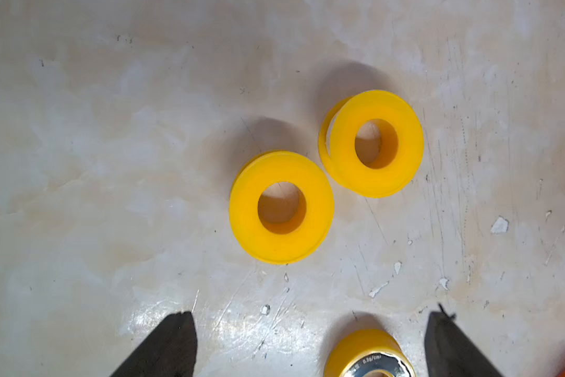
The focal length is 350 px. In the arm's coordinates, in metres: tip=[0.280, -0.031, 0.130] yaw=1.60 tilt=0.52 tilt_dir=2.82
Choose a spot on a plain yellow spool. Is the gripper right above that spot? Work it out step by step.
Plain yellow spool: pixel (278, 244)
Spot straight below the gripper: (267, 243)
Error right in the image ~ 0.006 m
Error up in the image ~ -0.001 m
Image right, in the arm's axes = (cos(yaw), sin(yaw)) = (cos(1.60), sin(1.60)) = (-0.029, 1.000)
Image up, in the arm's axes = (-sin(yaw), cos(yaw)) = (-1.000, -0.029)
Move = error right * image right + error up * image up = 0.006 * (-0.029, 1.000) + (-0.001) * (-1.000, -0.029) = (0.001, 0.006) m
Goal = tip + move = (0.280, -0.031) + (0.001, 0.006) = (0.281, -0.025) m
Distance to move = sqrt(0.001**2 + 0.006**2) = 0.006 m
Lined up (within 0.02 m)? 0.006 < 0.02, so yes
